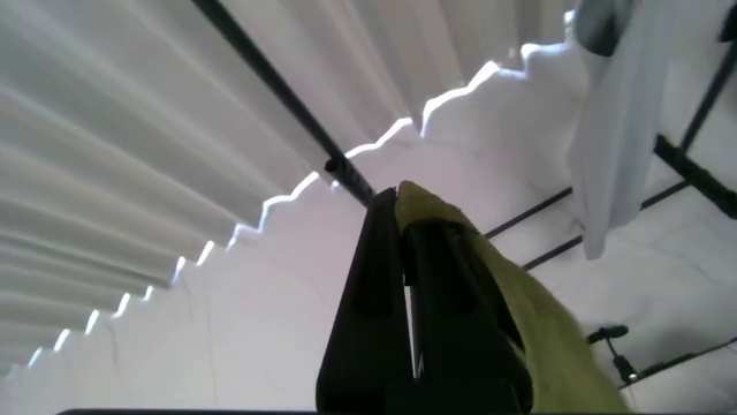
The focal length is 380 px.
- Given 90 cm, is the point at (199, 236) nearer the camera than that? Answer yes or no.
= No.
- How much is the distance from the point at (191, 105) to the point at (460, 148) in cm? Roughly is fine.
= 90
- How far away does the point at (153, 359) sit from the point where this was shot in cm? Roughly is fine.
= 155
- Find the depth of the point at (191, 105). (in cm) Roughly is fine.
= 110
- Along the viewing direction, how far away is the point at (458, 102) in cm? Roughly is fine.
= 144
